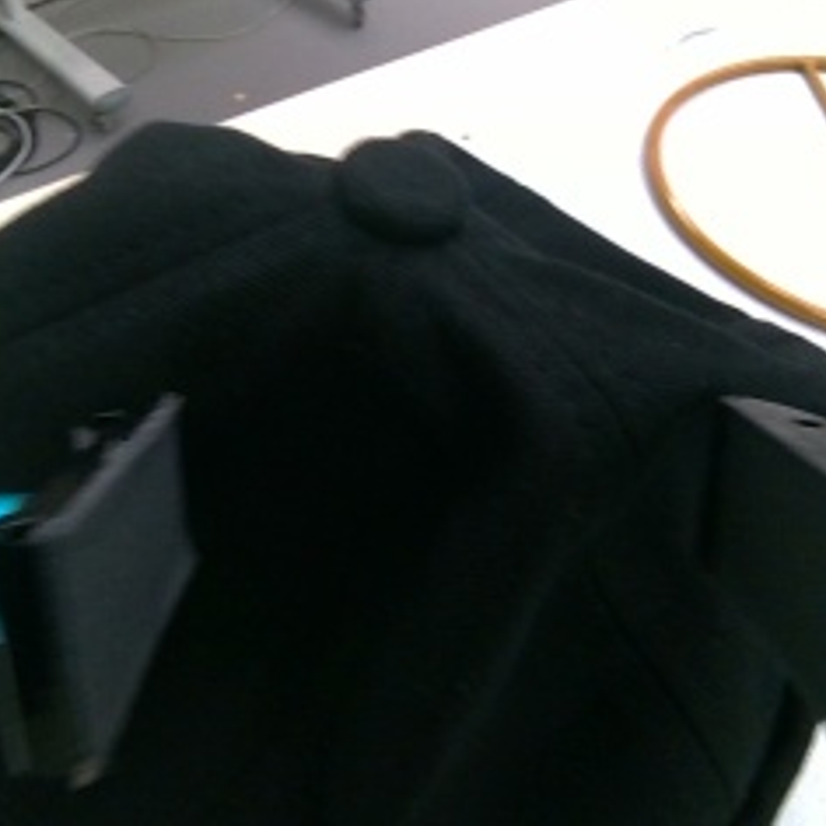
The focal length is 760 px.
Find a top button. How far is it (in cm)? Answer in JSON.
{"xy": [400, 187], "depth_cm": 8.9}
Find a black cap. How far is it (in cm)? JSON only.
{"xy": [460, 656], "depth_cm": 9.1}
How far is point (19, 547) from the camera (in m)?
0.061
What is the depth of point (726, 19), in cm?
33.8
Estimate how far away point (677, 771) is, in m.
0.109
